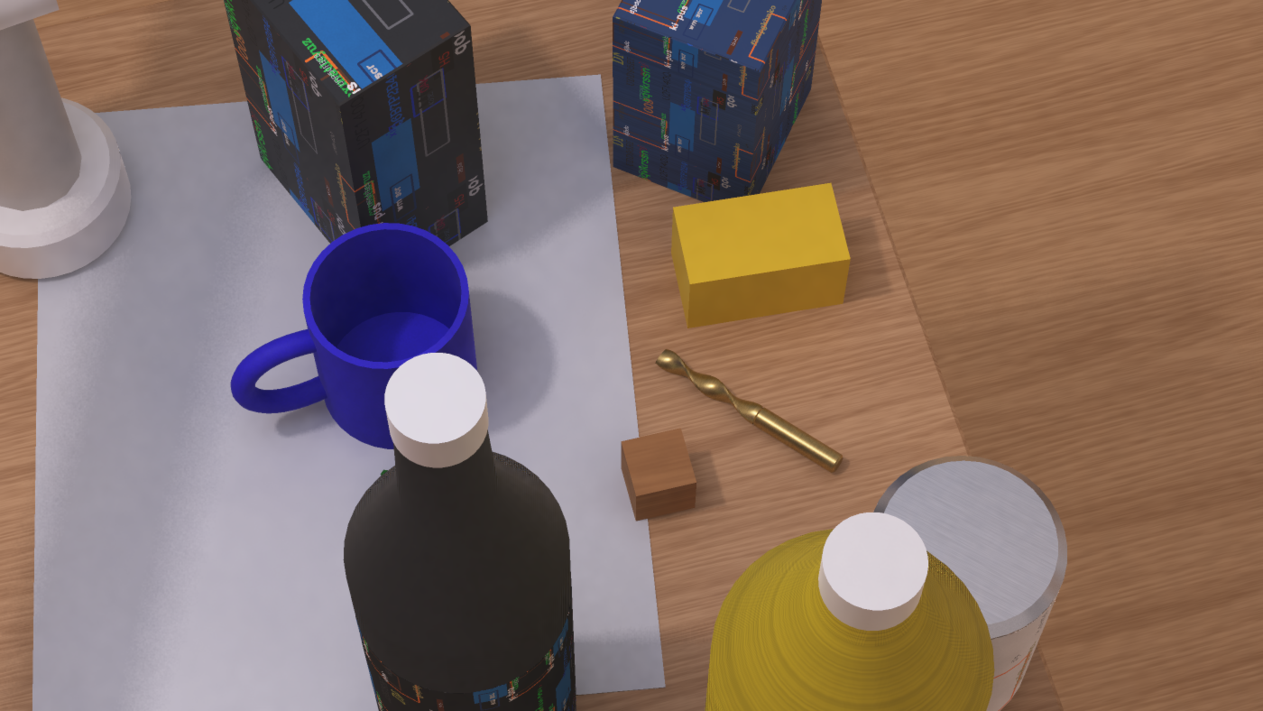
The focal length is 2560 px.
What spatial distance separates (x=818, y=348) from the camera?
1104 mm

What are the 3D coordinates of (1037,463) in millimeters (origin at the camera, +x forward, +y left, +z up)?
(1958, -310, -83)

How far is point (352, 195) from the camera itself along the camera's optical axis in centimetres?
104.1

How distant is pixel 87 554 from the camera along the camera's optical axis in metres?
1.06

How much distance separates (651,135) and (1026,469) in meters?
0.92

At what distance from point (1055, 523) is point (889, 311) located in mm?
189

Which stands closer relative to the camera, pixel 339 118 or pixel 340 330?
pixel 339 118

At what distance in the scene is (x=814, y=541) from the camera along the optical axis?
78.8 cm

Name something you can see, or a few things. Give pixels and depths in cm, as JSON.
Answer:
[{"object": "mug", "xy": [367, 318], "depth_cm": 110.3}, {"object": "bottle", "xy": [459, 559], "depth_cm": 81.4}]

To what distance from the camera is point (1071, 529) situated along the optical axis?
193.3 cm

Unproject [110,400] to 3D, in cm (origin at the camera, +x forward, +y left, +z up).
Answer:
(109.0, 22.2, -1.9)

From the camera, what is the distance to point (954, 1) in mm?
2153

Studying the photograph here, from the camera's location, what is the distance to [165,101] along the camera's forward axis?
1160mm

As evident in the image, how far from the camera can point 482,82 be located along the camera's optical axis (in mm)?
1166

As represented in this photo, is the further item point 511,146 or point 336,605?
point 511,146

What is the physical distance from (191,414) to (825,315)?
10.85 inches

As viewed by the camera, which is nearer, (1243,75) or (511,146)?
(511,146)

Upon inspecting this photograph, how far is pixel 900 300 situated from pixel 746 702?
37.3 centimetres
